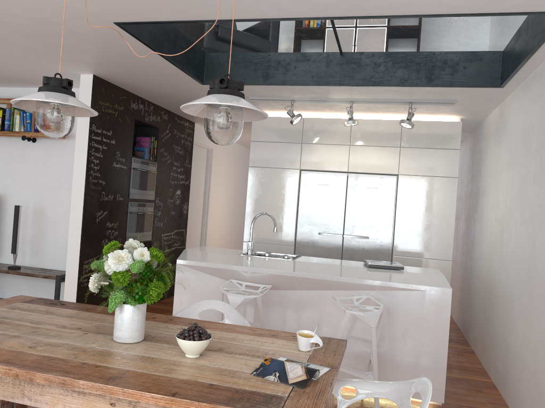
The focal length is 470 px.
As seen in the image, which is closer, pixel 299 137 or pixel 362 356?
pixel 362 356

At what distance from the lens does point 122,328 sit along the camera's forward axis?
2.01 metres

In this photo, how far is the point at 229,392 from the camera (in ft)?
5.16

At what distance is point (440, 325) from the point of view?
11.1 ft

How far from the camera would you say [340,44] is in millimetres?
4062

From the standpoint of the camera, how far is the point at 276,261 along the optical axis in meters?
4.06

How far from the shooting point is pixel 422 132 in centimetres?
527

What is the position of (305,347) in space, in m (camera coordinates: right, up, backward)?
(0.15, -0.63, -2.08)

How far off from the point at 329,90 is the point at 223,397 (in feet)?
11.4

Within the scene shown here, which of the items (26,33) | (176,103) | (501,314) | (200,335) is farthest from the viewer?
(176,103)

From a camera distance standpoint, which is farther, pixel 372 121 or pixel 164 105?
pixel 164 105

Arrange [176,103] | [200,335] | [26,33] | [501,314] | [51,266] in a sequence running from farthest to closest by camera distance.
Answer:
[176,103] > [51,266] > [501,314] > [26,33] > [200,335]

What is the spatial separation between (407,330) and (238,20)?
244cm

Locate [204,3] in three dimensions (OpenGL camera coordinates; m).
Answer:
(-0.40, 1.16, -2.73)

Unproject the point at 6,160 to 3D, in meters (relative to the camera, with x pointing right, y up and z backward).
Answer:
(-3.05, 0.50, -5.41)

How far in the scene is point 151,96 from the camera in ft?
17.5

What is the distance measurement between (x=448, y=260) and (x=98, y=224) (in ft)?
12.3

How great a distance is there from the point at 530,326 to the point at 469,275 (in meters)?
2.43

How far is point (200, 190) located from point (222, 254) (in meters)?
3.50

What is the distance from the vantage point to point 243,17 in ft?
9.47

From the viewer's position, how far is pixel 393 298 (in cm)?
347

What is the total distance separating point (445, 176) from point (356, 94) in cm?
148

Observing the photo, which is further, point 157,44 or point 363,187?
point 363,187
